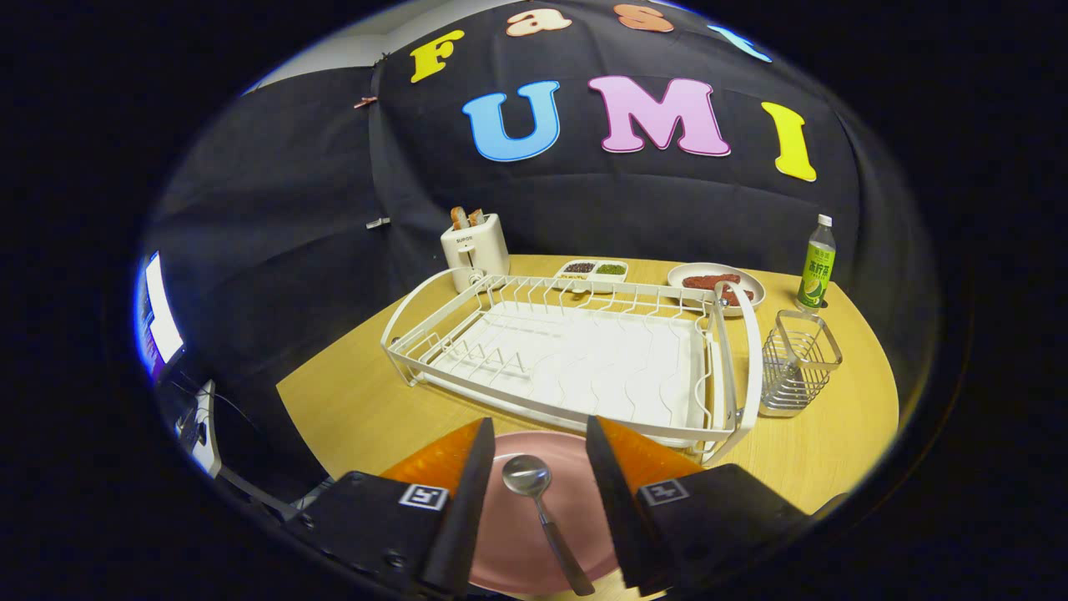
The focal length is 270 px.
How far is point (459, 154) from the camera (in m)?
0.696
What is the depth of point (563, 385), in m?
0.323
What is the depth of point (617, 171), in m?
0.609
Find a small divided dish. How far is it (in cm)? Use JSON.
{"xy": [602, 282], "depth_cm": 40.4}
